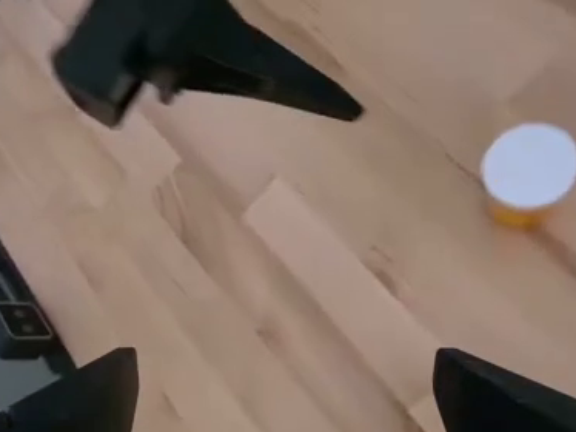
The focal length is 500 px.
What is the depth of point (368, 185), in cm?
35.8
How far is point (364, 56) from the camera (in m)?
0.37
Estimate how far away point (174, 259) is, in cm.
41.8
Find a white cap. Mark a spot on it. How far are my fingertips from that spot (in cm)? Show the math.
Where the fingertips would meet: at (292, 366), depth ≈ 10.9 cm
White cap: at (530, 164), depth ≈ 25.7 cm
Ahead = object depth - fingertip depth = 25.7 - 10.9 = 14.8 cm
Right of the fingertips ≈ 13.8 cm
Down from the fingertips ≈ -7.9 cm
Straight-line distance = √(ahead² + right² + down²) = √(14.8² + 13.8² + (-7.9)²) = 21.7 cm
